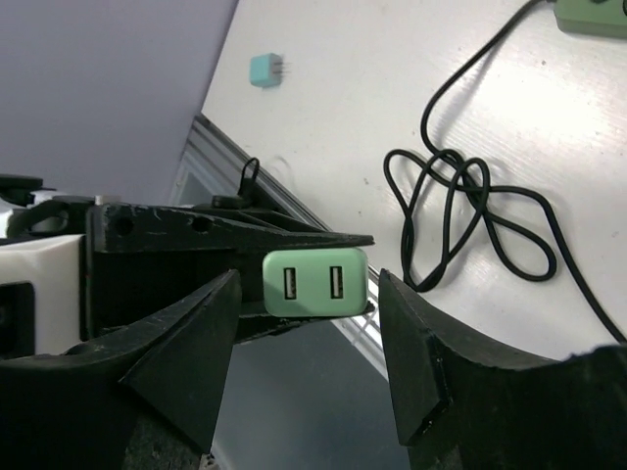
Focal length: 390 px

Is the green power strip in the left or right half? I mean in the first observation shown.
right
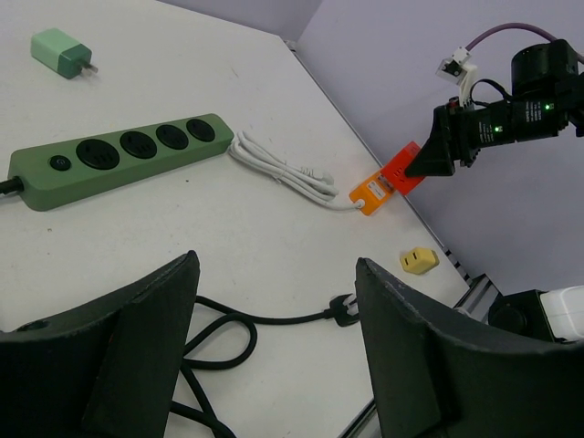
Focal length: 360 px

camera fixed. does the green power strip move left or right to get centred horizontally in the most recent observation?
right
